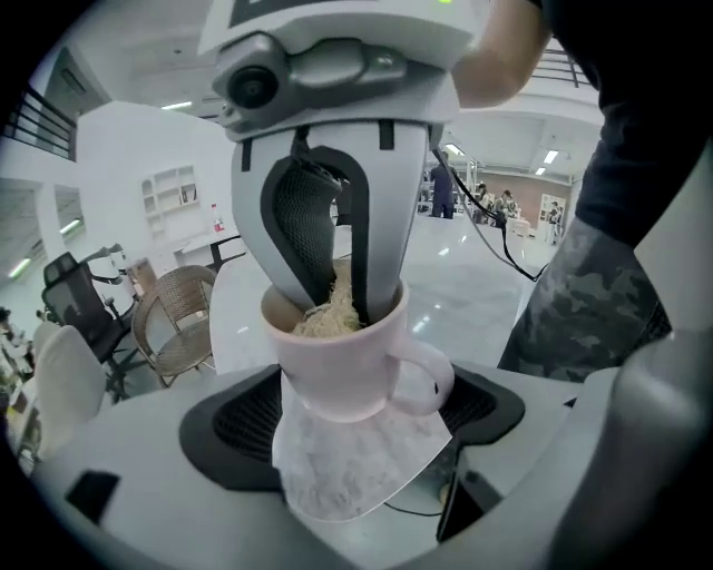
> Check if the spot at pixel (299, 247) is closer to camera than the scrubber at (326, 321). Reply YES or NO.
NO
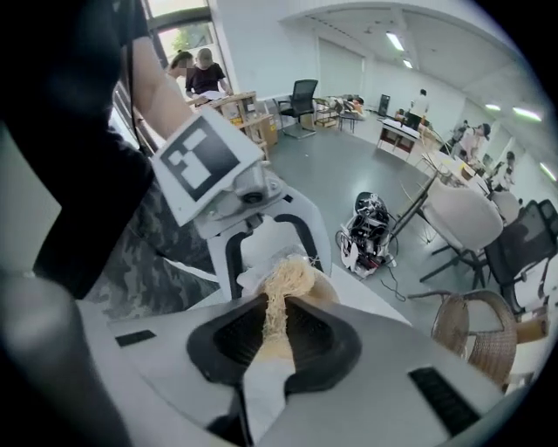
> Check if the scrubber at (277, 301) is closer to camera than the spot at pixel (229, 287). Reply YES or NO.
YES
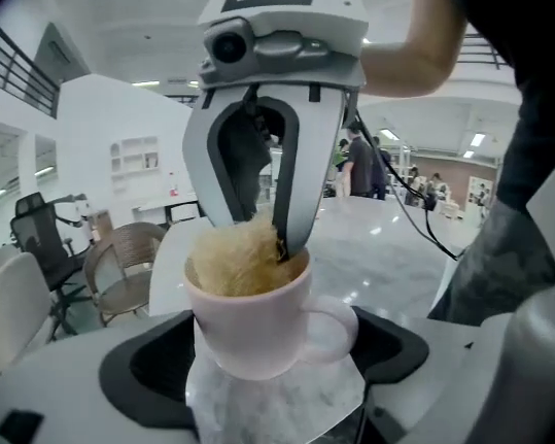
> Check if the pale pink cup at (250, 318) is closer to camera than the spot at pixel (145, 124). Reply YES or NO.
YES
